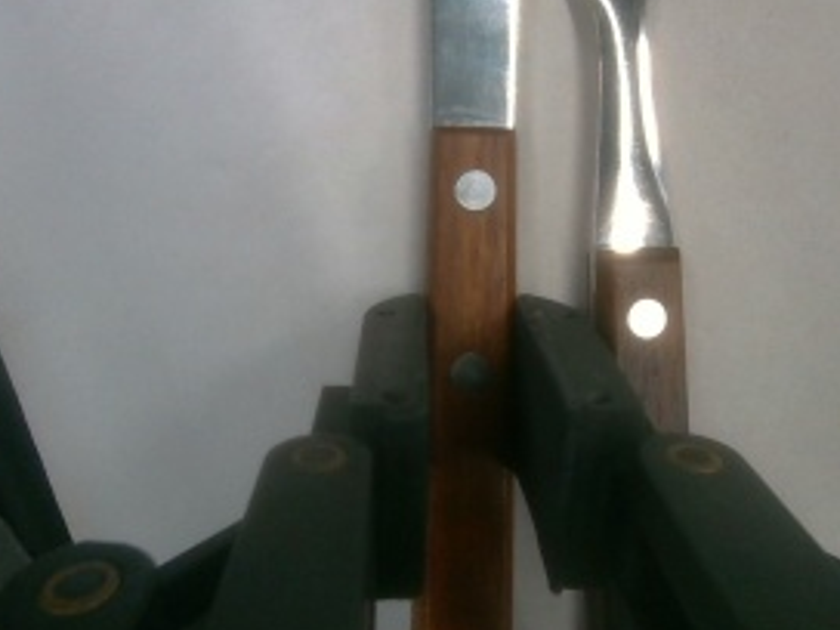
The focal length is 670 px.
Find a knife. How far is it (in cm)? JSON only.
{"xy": [461, 606], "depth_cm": 8.5}
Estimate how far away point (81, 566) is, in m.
0.057
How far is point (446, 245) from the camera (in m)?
0.086
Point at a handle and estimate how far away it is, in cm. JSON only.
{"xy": [640, 279], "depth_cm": 10.3}
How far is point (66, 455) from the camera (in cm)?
11.3
